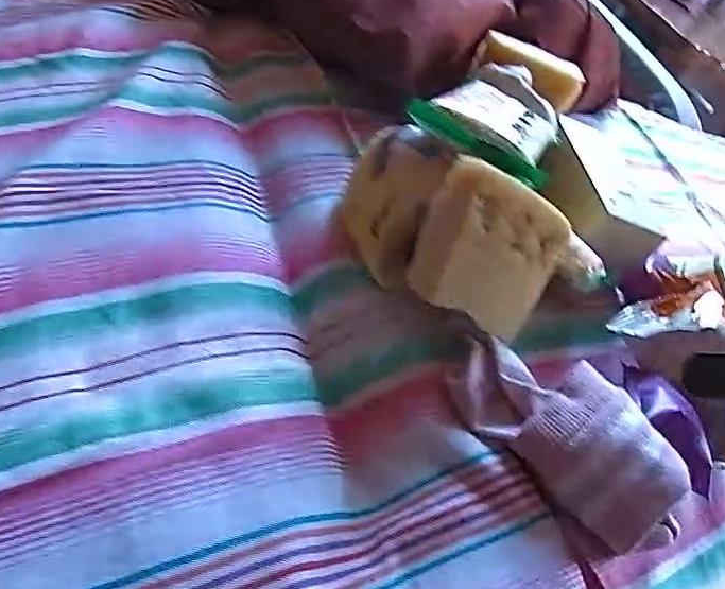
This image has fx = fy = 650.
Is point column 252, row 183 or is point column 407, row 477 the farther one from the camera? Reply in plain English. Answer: Point column 252, row 183 is farther.
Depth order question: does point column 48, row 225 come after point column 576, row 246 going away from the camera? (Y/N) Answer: N
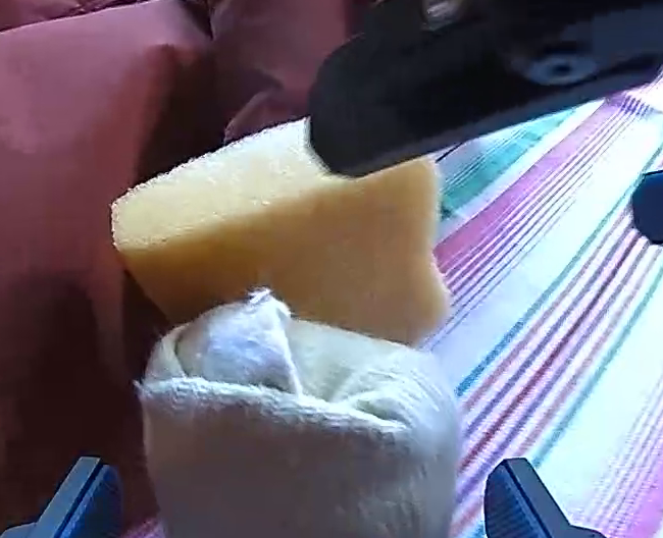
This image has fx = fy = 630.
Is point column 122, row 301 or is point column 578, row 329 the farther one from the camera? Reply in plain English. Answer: Point column 578, row 329 is farther.
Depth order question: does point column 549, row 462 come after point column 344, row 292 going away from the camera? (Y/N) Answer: Y
